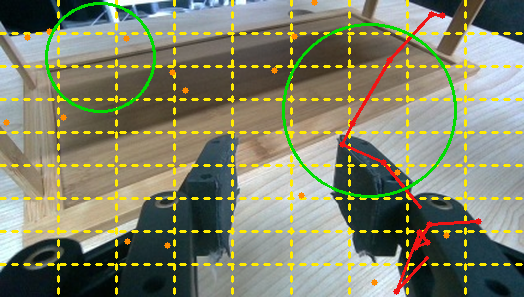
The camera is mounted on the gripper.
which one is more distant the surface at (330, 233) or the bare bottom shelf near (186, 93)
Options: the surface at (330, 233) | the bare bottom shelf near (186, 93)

the bare bottom shelf near (186, 93)

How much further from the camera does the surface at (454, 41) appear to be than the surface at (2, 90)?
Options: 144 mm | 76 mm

76 mm

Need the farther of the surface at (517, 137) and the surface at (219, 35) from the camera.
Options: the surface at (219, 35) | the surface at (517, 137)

the surface at (219, 35)

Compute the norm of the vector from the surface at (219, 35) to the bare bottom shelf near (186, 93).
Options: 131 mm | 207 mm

131 mm

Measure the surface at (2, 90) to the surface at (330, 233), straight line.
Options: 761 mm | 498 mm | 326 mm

326 mm

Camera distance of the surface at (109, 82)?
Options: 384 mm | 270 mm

270 mm

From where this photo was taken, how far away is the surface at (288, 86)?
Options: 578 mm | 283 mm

283 mm

